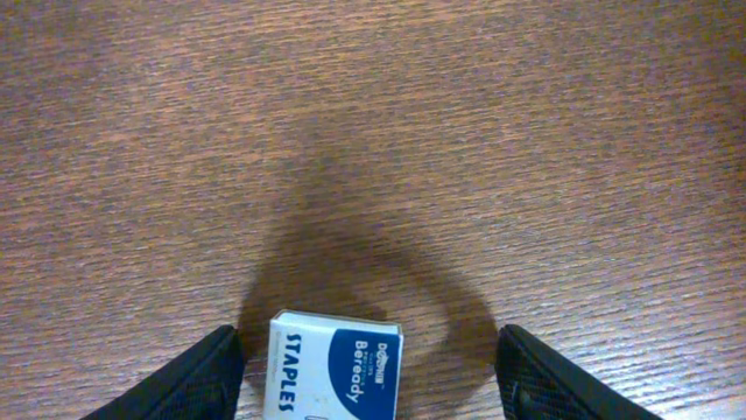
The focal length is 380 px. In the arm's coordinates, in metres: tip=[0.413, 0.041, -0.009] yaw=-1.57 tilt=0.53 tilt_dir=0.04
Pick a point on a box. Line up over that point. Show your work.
Box: pixel (335, 354)
Going straight down, the gripper lands at: (369, 344)
Offset right in the picture ≈ -0.007 m
Offset up in the picture ≈ 0.001 m
Picture right, in the arm's axes = (cos(yaw), sin(yaw)) = (cos(-1.57), sin(-1.57)) = (0.001, -1.000)
Picture up, in the arm's axes = (-sin(yaw), cos(yaw)) = (1.000, 0.001)
Move = offset right × picture right + offset up × picture up = -0.007 × (0.001, -1.000) + 0.001 × (1.000, 0.001) = (0.001, 0.007) m
Target = tip + move = (0.413, 0.041) + (0.001, 0.007) = (0.414, 0.048) m
Length of the move = √(0.001² + 0.007²) = 0.007 m
Lined up before moving (within 0.02 m)? 0.007 < 0.02, so yes
